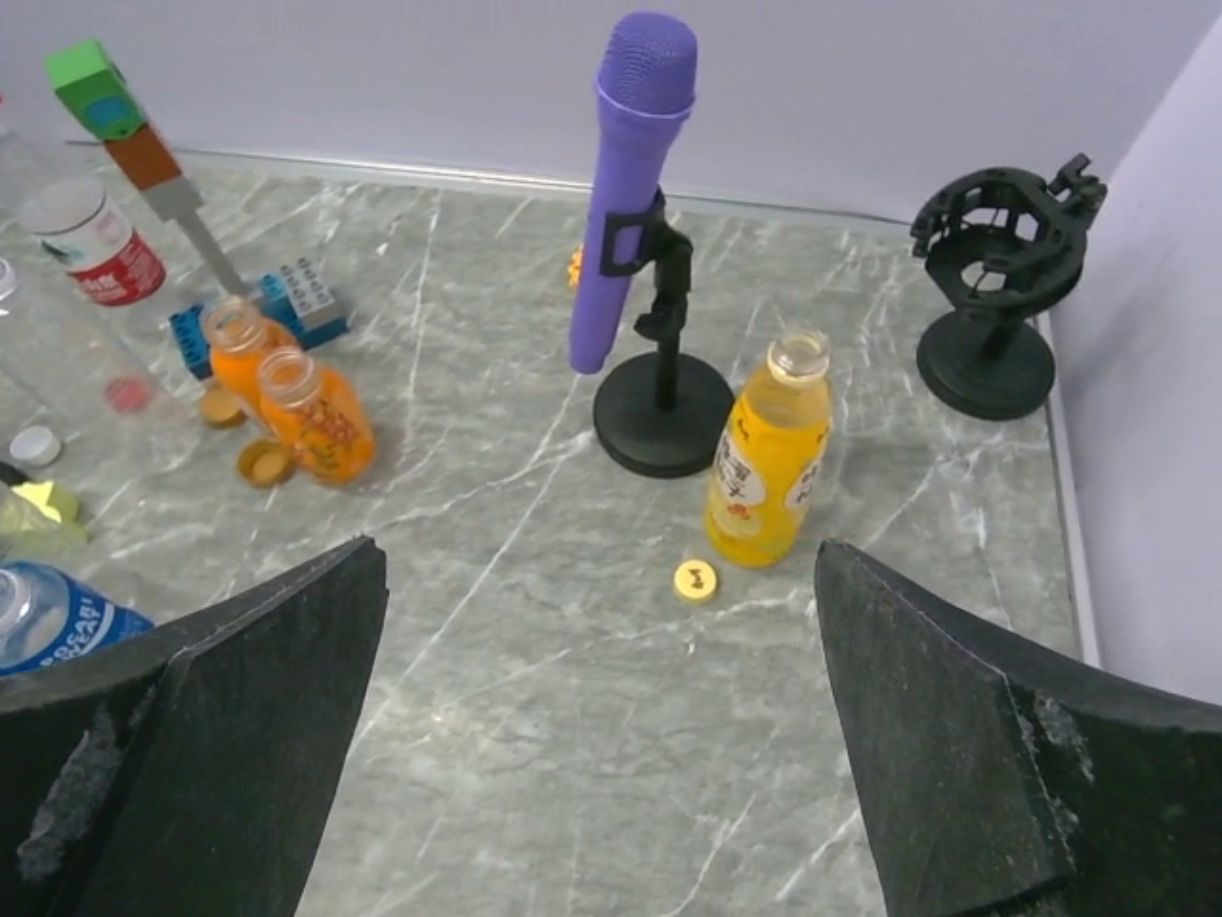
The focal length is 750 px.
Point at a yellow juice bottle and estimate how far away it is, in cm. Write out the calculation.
Position in the image: (774, 440)
Endpoints: (724, 432), (819, 460)
Span in pixels = √((819 - 724)² + (460 - 432)²) = 99 px
Real span ≈ 5.7 cm
Distance = focal length · real span / span in pixels = 750 · 5.7 / 99 = 43.2 cm
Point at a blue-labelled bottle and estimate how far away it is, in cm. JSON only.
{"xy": [52, 619], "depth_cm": 35.2}
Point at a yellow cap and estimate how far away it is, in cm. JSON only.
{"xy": [694, 574], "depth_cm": 53.3}
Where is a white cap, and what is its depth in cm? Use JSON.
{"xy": [35, 447], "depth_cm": 59.9}
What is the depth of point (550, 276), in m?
0.691
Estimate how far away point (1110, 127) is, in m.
0.599
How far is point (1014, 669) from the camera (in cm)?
8.0
